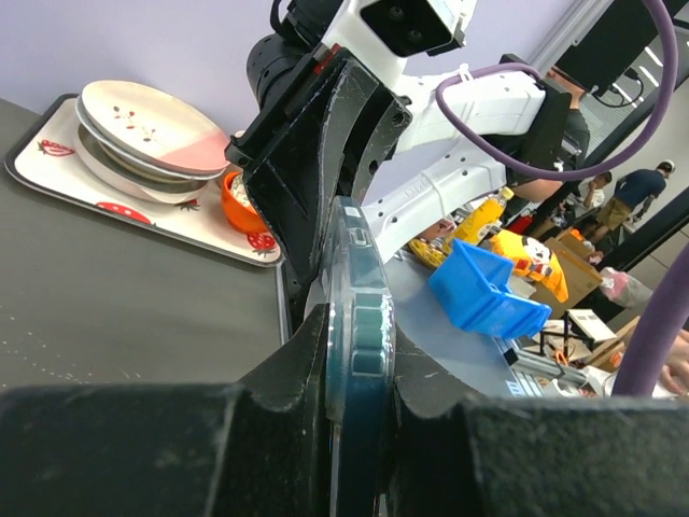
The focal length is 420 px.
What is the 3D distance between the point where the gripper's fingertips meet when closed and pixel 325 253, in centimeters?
7.7

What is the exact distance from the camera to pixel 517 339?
93.5cm

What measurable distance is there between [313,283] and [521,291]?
352.4 centimetres

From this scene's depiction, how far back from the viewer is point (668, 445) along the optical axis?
3.1cm

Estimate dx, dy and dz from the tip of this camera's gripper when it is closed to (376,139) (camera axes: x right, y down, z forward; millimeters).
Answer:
(15, -90, 101)

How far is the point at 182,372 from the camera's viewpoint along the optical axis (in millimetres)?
425

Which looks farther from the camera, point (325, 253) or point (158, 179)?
point (158, 179)

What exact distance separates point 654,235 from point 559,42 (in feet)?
13.121

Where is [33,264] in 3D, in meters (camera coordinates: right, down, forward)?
(-0.315, 0.005, 0.414)

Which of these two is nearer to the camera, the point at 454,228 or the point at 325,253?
the point at 325,253

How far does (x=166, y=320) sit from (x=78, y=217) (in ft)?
0.556

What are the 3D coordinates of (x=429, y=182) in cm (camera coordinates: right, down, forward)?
(9.6, -9.3, 50.9)

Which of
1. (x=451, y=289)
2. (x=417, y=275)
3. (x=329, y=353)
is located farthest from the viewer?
(x=417, y=275)

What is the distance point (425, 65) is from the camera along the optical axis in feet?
2.397

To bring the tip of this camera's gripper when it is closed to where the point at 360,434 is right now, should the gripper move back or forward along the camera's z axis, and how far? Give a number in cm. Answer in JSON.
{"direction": "back", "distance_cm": 7.1}

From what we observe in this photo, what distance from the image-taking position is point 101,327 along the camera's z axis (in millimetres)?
409

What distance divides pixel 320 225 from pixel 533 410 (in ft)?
0.645

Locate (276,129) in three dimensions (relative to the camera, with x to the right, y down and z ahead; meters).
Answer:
(-0.045, -0.079, 0.255)

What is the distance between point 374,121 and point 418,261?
74.0 centimetres

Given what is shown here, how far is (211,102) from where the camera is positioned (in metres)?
0.694

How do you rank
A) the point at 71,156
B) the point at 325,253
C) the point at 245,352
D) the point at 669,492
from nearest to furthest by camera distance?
the point at 669,492, the point at 325,253, the point at 245,352, the point at 71,156

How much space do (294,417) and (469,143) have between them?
1.679ft

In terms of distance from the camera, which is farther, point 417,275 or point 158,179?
point 417,275

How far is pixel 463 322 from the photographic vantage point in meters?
0.821

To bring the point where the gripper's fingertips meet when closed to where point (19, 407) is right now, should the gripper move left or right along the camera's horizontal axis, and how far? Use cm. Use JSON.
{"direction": "left", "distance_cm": 2.8}

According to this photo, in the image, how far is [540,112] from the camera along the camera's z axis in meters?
0.442

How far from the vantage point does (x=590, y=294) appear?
3655mm
